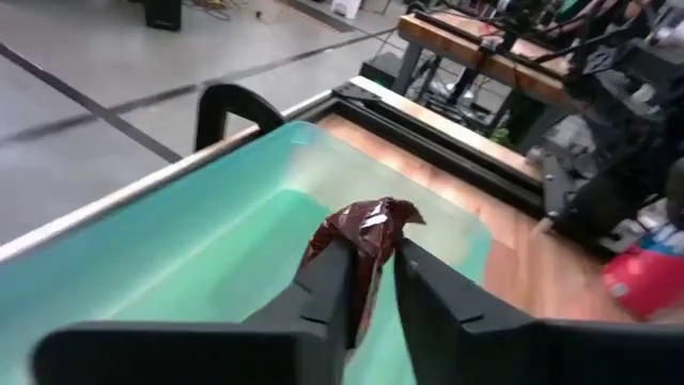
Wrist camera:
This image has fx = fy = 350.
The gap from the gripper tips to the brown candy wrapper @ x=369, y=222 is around 1.5 centimeters.
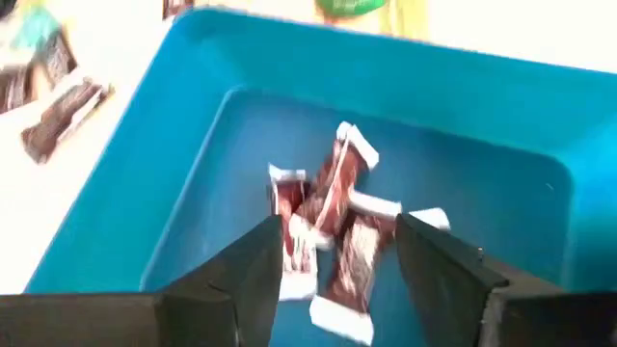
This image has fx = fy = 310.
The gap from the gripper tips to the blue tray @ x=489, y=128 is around 12.6 centimeters.
